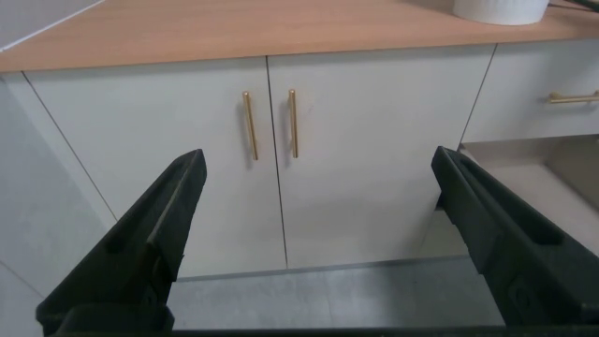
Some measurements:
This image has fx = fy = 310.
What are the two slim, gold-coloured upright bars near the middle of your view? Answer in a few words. Cabinet door handles
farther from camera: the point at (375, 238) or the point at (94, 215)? Of the point at (375, 238) and the point at (94, 215), the more remote from the camera is the point at (375, 238).
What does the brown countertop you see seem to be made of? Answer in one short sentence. It seems to be made of wood or a wood-look material.
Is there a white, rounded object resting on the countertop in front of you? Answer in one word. Yes
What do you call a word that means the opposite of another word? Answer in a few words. An antonym
